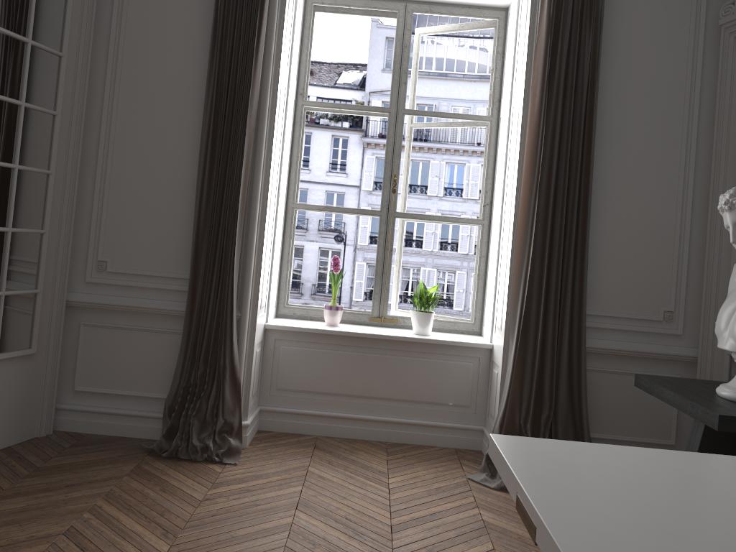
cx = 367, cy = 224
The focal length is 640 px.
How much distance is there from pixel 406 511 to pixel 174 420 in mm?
1424

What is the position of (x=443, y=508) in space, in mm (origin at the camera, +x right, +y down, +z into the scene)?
(373, 1396, 3121)

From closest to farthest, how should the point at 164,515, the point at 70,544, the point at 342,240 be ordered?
the point at 70,544
the point at 164,515
the point at 342,240

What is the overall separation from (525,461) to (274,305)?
300 cm

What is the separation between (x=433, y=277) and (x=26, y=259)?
4681 millimetres

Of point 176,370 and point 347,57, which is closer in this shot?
point 176,370

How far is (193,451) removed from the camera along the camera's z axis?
3476mm

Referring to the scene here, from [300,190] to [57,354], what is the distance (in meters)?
3.92

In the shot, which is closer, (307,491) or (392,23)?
(307,491)

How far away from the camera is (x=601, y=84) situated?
383cm

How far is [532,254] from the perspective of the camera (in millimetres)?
3692

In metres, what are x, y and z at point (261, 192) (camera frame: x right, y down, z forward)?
(-0.64, -0.19, 3.80)

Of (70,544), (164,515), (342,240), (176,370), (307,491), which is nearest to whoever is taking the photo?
(70,544)

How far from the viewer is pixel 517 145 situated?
3885 mm

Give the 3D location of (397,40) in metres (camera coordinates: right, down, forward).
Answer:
(0.21, -1.30, 4.51)

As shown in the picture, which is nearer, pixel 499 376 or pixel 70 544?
pixel 70 544

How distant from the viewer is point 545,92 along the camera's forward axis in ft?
12.1

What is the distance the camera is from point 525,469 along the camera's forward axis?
1.54 metres

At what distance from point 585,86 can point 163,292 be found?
2.77 metres

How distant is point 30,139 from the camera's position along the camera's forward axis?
3421 mm

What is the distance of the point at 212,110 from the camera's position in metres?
3.73

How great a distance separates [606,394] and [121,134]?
3.30 meters

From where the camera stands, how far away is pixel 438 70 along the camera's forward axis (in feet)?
24.3
